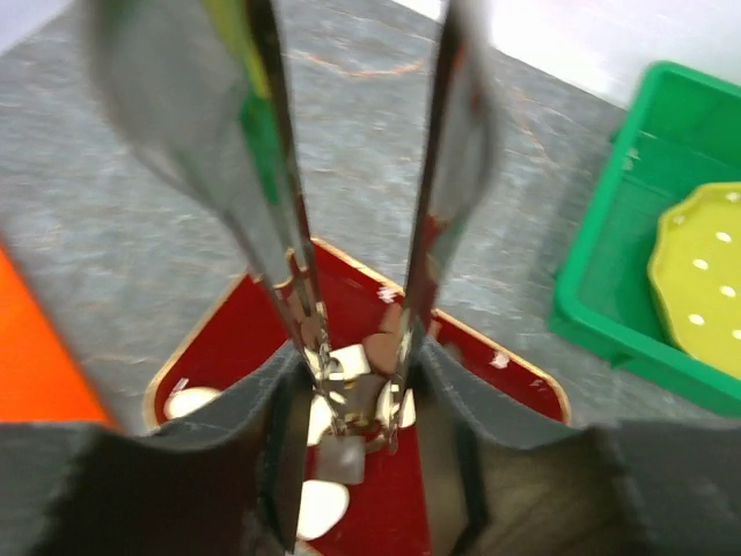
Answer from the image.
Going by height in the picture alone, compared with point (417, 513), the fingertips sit higher.
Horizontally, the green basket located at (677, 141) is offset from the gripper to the right.
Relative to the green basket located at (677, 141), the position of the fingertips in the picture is lower.
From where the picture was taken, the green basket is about 0.395 metres away.
